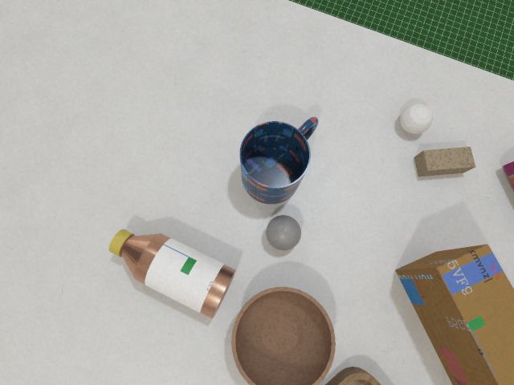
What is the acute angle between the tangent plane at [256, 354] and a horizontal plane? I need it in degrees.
41 deg
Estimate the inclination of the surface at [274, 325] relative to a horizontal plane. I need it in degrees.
0 deg
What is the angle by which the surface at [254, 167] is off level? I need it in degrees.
0 deg
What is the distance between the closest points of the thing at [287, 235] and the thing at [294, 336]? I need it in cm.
4.4cm
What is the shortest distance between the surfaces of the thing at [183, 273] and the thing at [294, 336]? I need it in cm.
2.3cm
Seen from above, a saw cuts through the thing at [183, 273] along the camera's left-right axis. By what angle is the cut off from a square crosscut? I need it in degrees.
69 deg
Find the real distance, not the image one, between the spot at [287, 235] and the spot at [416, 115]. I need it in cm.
22.9cm
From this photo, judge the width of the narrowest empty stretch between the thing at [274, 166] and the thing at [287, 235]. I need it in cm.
2.0cm
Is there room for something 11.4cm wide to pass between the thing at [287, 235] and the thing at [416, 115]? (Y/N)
Y
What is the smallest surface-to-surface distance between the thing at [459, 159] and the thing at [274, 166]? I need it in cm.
14.1cm
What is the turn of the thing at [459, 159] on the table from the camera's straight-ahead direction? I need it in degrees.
80 deg
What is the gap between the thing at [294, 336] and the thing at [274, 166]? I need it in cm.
10.2cm
